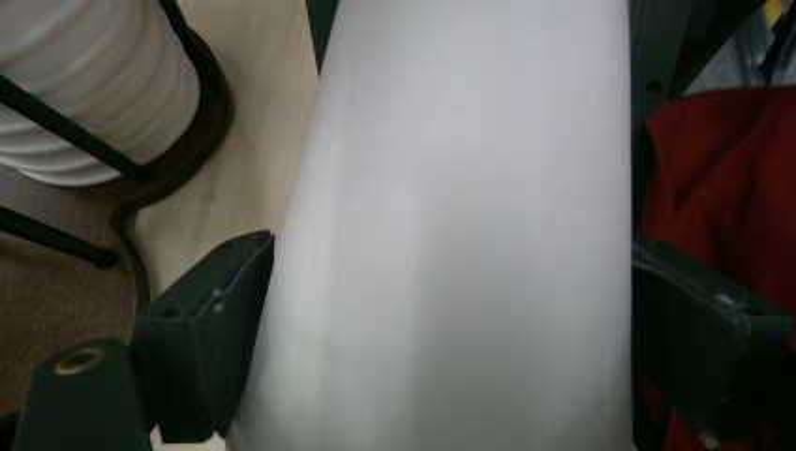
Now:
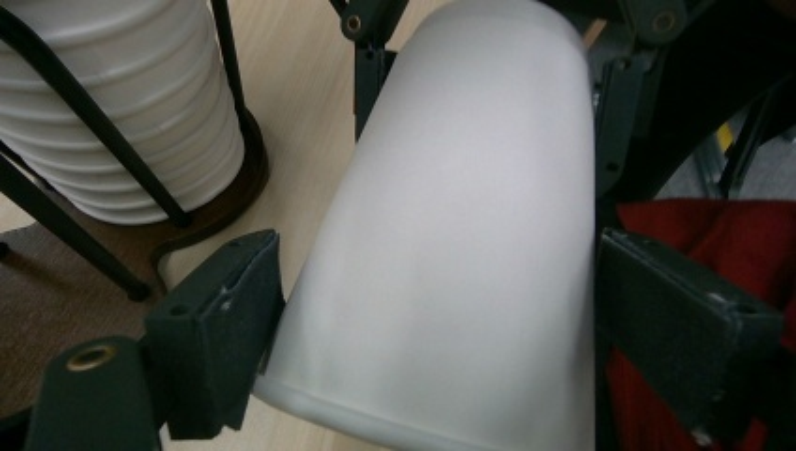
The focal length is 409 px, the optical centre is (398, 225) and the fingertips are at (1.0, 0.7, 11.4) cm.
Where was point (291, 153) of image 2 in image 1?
[257, 81]
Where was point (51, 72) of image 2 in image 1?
out of view
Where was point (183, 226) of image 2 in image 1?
[142, 182]
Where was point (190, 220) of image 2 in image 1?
[149, 174]
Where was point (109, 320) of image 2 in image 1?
[79, 291]
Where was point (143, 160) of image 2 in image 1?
[65, 115]
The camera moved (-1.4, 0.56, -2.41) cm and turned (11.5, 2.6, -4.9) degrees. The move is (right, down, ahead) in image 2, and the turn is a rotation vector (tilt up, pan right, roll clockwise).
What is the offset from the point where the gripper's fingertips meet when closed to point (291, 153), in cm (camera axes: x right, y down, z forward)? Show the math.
Same point in image 1: (257, 81)
Lens distortion: small
With the camera's turn undone = (257, 81) rotated by (-11.5, -2.6, 4.9) degrees = (253, 155)
Disparity in x = 253 − 291 = -38 px
Pixels from centre = 253 − 398 = -145 px
Depth = (focal length × move right − pixels from centre × move ahead) ÷ disparity = (409 × (-1.4) − (-145) × (-2.41)) ÷ (-38) = (-572.6 − 349.45) ÷ (-38) = -922.05 ÷ (-38) = 24.3 cm
Right of the camera = (x − centre x) × depth ÷ focal length = (291 − 398) × 24.3 ÷ 409 = -6.4 cm
Down from the camera = (y − centre y) × depth ÷ focal length = (153 − 225) × 24.3 ÷ 409 = -4.3 cm
Offset = (right, down, depth) − fingertips = (-6.4, -4.3, 24.3) − (1.0, 0.7, 11.4) = (-7.4, -5.0, 12.9) cm
Between the fingers? no
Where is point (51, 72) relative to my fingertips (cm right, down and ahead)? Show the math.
Same point in image 1: out of view, so can't triangulate
Estimated depth ≈ 11.0 cm
Right of the camera = (x − centre x) × depth ÷ focal length = (51 − 398) × 11.0 ÷ 409 = -9.3 cm
Down from the camera = (y − centre y) × depth ÷ focal length = (72 − 225) × 11.0 ÷ 409 = -4.1 cm
Offset = (right, down, depth) − fingertips = (-9.3, -4.1, 11.0) − (1.0, 0.7, 11.4) = (-10.3, -4.8, -0.4) cm
Between the fingers? no
